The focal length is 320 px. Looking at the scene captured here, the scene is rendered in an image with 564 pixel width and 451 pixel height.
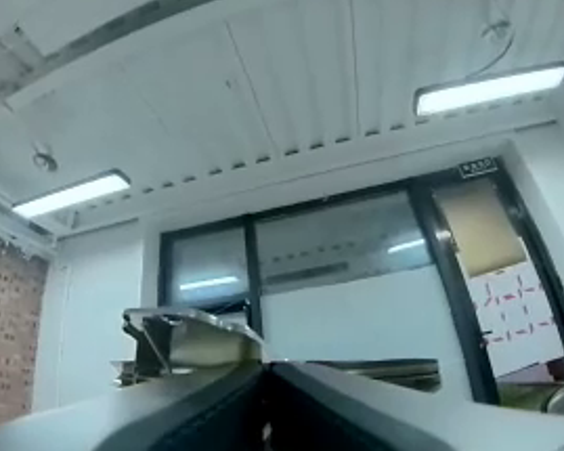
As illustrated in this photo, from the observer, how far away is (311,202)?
10.145 feet

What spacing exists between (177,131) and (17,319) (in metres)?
2.487

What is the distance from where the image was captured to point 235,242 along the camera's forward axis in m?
3.096

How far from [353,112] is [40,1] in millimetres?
2195

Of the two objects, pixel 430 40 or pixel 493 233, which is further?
pixel 493 233

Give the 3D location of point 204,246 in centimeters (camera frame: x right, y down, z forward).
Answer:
(-79.1, 22.0, 316.2)

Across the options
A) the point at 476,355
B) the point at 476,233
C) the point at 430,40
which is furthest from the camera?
the point at 476,233

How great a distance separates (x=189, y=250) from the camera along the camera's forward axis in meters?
3.177

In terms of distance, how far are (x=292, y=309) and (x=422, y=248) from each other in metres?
1.258

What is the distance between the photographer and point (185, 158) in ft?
8.781

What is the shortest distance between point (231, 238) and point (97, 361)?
171.4 centimetres

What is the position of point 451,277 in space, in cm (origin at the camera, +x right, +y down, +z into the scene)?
(143.2, 45.3, 249.8)

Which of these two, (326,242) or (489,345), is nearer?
(489,345)

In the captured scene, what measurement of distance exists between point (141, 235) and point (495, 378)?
3.328 m

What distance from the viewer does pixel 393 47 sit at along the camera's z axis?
1.896m

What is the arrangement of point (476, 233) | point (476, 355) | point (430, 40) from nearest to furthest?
point (430, 40) < point (476, 355) < point (476, 233)

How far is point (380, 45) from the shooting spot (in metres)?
1.876

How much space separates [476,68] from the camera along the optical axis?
2.084 meters

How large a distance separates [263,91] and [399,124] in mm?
1263

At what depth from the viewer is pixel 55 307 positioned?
9.174 feet

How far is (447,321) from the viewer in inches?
93.56

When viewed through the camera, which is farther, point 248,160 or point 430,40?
point 248,160

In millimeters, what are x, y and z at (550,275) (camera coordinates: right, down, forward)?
(2268, 453, 2232)
